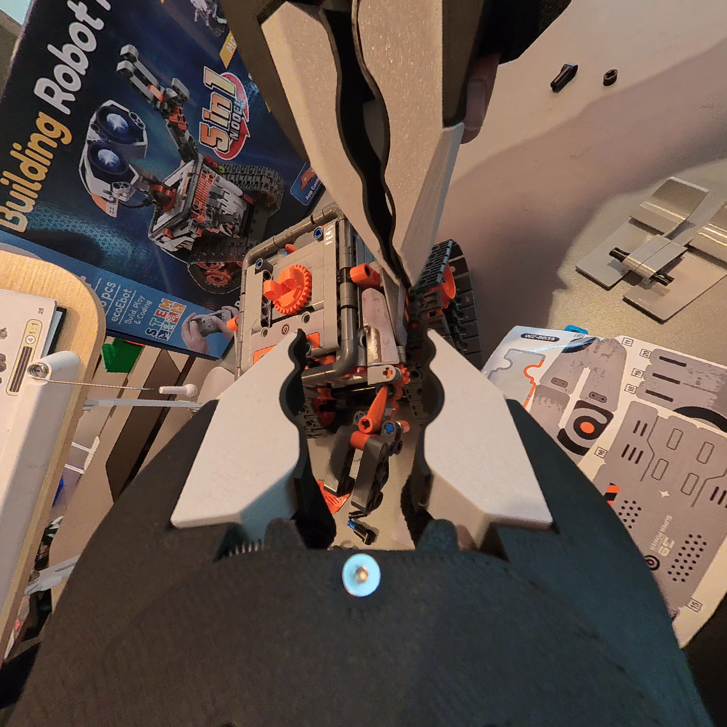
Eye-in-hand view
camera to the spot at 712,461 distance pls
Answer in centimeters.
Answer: It's about 13.9 centimeters away.
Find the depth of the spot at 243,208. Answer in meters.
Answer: About 0.315 meters.
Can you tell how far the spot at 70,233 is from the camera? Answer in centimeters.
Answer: Close to 25.5 centimeters.
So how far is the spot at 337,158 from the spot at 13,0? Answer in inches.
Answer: It comes to 287.5 inches.
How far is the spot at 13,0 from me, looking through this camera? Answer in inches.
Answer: Roughly 151.3 inches.
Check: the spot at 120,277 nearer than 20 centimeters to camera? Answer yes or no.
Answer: no
